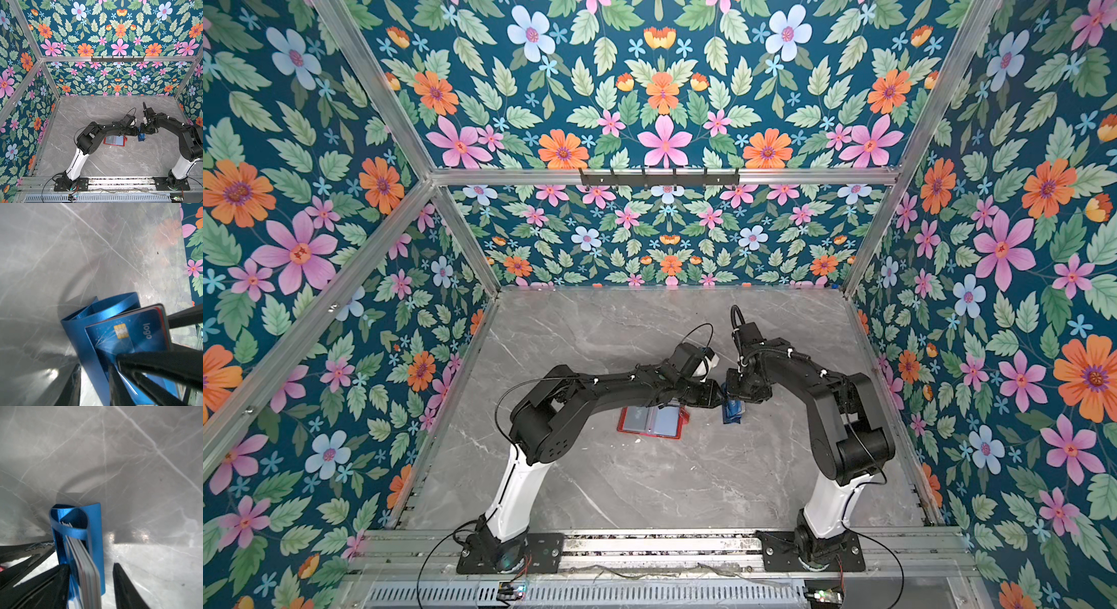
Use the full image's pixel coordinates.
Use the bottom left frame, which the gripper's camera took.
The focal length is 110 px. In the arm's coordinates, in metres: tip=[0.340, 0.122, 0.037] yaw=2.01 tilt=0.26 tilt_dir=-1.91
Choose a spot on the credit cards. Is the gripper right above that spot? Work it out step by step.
Credit cards: at (86, 575)
Going straight down, the gripper lands at: (89, 570)
Error right in the image ≈ 0.003 m
Error up in the image ≈ 0.018 m (as if seen from straight overhead; perspective puts the point's pixel below the landing spot)
Image right, in the arm's axes = (cos(yaw), sin(yaw)) = (cos(2.01), sin(2.01)) = (-0.425, 0.905)
Image up, in the arm's axes = (-sin(yaw), cos(yaw)) = (-0.905, -0.425)
Move = error right × image right + error up × image up = 0.003 × (-0.425, 0.905) + 0.018 × (-0.905, -0.425) = (-0.018, -0.005) m
Target = tip + move = (0.340, 0.122) + (-0.018, -0.005) = (0.322, 0.117) m
Distance to move = √((-0.018)² + (-0.005)²) = 0.019 m
Lined up (within 0.02 m)? 0.019 < 0.02, so yes
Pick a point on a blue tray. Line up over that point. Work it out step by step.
Blue tray: at (95, 525)
Going straight down, the gripper lands at: (89, 570)
Error right in the image ≈ 0.001 m
Error up in the image ≈ 0.028 m
Image right, in the arm's axes = (cos(yaw), sin(yaw)) = (cos(2.01), sin(2.01)) = (-0.425, 0.905)
Image up, in the arm's axes = (-sin(yaw), cos(yaw)) = (-0.905, -0.425)
Move = error right × image right + error up × image up = 0.001 × (-0.425, 0.905) + 0.028 × (-0.905, -0.425) = (-0.026, -0.011) m
Target = tip + move = (0.340, 0.122) + (-0.026, -0.011) = (0.314, 0.111) m
Distance to move = √((-0.026)² + (-0.011)²) = 0.028 m
Already lined up (within 0.02 m)? 0.028 ≥ 0.02, so no
